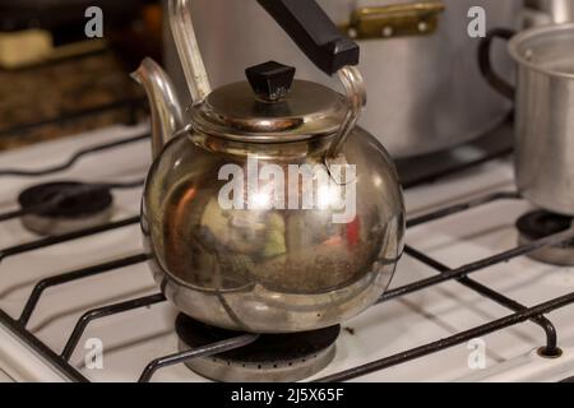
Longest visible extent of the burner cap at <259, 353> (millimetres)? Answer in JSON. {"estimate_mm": 99}
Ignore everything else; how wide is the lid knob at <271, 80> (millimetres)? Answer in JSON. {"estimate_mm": 28}
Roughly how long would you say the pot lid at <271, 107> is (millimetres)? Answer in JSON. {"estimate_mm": 97}
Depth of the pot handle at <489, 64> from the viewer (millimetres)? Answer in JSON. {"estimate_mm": 1429}
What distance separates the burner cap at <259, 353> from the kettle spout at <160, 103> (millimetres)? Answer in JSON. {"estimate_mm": 189}
